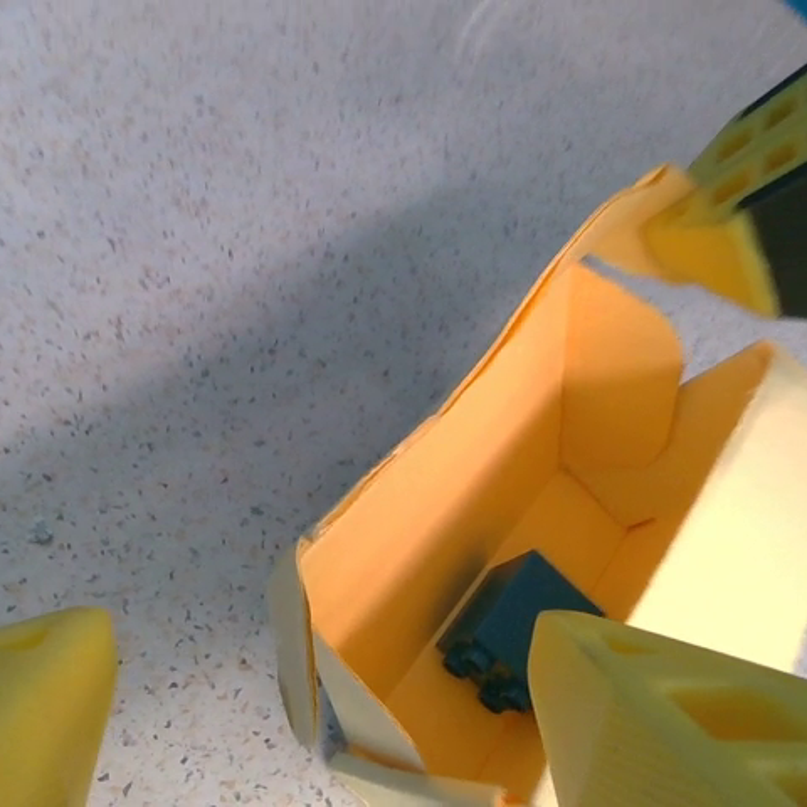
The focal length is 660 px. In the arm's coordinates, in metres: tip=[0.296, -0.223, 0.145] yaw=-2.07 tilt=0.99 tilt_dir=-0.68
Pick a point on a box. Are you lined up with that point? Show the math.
Box: at (448, 505)
Spot straight below the gripper: (216, 701)
Gap right in the picture ≈ 0.060 m
Gap up in the picture ≈ 0.052 m
Picture right, in the arm's axes = (cos(yaw), sin(yaw)) = (cos(-2.07), sin(-2.07)) = (-0.479, -0.878)
Picture up, in the arm's axes = (-sin(yaw), cos(yaw)) = (0.878, -0.479)
Move = gap right × picture right + gap up × picture up = 0.060 × (-0.479, -0.878) + 0.052 × (0.878, -0.479) = (0.017, -0.078) m
Target = tip + move = (0.296, -0.223) + (0.017, -0.078) = (0.313, -0.301) m
Distance to move = √(0.017² + (-0.078)²) = 0.080 m
Lined up (within 0.02 m)? 0.080 ≥ 0.02, so no
